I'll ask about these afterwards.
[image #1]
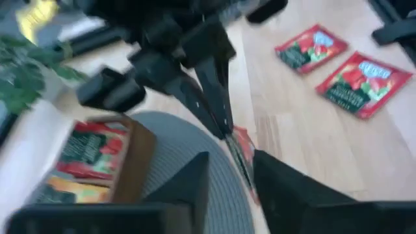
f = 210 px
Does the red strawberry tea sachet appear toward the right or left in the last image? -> Left
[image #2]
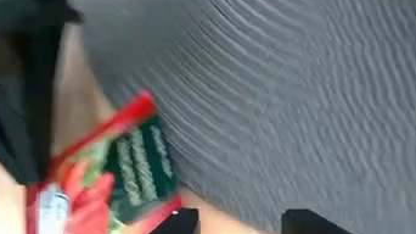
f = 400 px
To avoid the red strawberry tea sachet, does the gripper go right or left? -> Right
